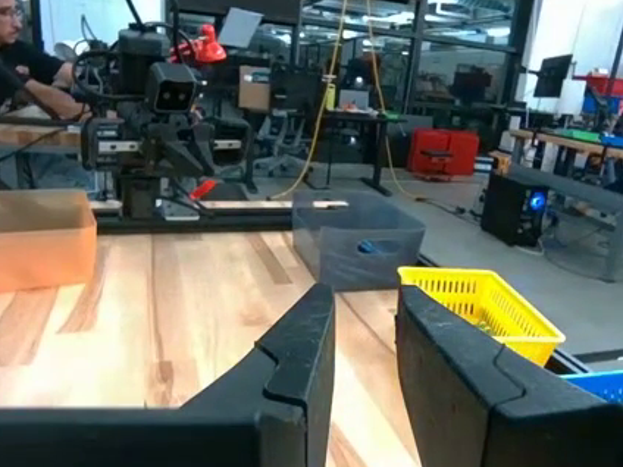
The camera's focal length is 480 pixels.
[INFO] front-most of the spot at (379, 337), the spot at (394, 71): The spot at (379, 337).
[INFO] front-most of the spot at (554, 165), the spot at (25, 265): The spot at (25, 265).
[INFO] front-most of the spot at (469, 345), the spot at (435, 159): The spot at (469, 345).
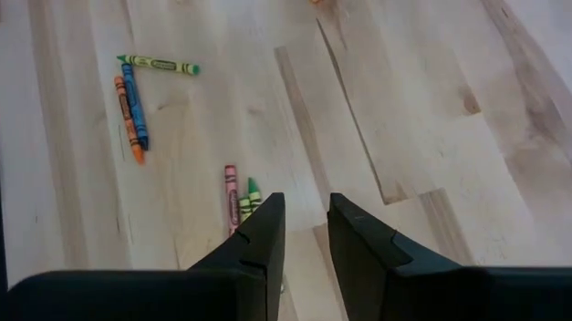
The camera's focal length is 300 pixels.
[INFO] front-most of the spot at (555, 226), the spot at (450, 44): The spot at (555, 226).
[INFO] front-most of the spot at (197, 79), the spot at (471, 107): The spot at (471, 107).
